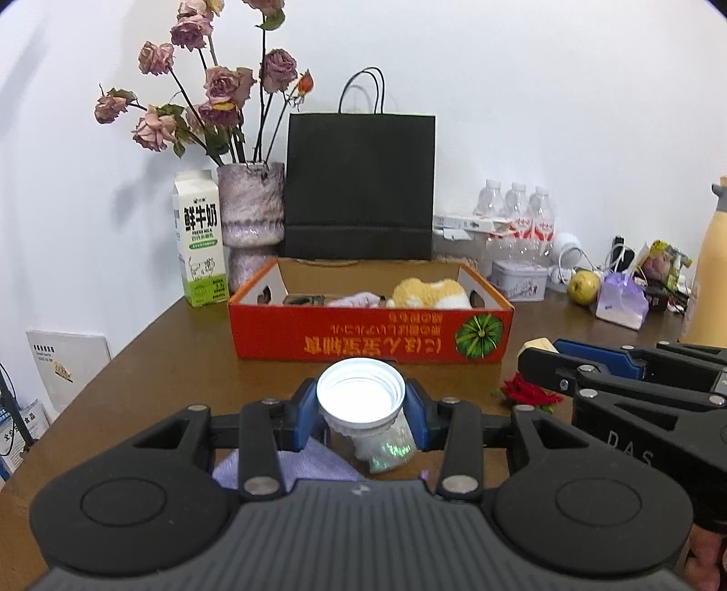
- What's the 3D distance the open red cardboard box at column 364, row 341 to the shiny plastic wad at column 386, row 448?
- around 173 mm
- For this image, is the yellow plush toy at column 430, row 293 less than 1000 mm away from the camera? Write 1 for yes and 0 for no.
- 1
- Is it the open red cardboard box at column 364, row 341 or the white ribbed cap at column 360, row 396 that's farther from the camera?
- the open red cardboard box
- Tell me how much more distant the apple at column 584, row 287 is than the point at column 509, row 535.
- around 516 mm
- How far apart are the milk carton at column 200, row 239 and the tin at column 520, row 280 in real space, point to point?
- around 581 mm
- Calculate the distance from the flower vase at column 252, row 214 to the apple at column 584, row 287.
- around 631 mm
